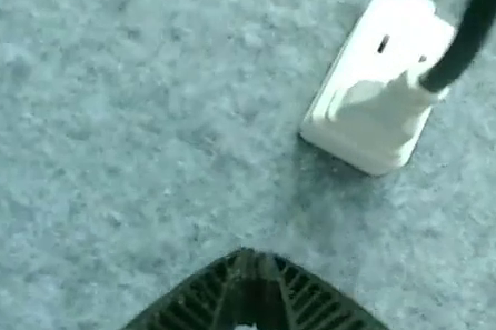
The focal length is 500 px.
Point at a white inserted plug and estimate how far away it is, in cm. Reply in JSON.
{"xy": [368, 112], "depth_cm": 13.0}
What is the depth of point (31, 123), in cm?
13.9
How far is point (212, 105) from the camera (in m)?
0.151
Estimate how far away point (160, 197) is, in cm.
14.3
